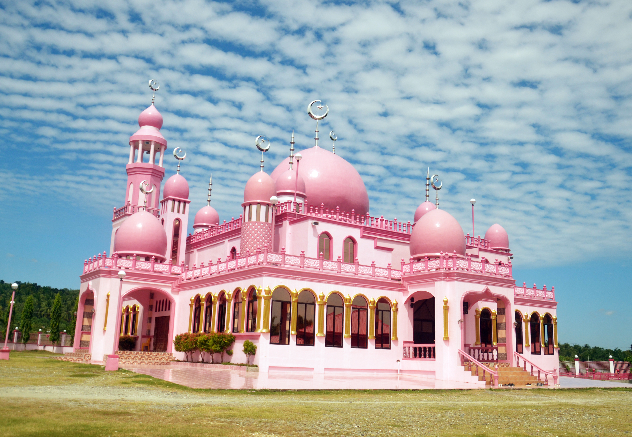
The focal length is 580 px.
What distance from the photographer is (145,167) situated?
41625 millimetres

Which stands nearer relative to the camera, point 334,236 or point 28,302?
point 334,236

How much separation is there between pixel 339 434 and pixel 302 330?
18.4 m

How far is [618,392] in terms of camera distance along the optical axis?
977 inches

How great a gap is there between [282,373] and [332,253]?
370 inches

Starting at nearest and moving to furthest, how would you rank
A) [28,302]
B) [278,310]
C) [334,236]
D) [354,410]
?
[354,410]
[278,310]
[334,236]
[28,302]

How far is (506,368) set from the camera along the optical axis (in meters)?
27.0

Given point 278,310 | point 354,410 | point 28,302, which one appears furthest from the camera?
point 28,302

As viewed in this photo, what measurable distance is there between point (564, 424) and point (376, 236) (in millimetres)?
23296

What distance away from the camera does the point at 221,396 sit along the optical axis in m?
15.6

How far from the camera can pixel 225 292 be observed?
30.8m

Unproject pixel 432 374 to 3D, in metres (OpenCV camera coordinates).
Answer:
(5.75, 7.67, 28.44)

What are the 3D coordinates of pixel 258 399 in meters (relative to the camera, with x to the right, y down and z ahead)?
(-1.51, 4.78, 15.23)

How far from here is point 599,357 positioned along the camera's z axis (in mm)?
76500

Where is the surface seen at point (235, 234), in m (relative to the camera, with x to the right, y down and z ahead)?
(-5.18, 1.00, 37.16)

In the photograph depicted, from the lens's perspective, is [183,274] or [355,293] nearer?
[355,293]

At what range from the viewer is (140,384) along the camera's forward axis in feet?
58.6

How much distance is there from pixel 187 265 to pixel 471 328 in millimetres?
18377

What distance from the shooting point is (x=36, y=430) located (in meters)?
8.74

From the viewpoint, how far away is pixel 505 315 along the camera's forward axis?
3070 cm

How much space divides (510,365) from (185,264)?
2142 centimetres

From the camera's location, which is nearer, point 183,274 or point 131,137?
point 183,274

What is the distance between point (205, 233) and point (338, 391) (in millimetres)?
24022
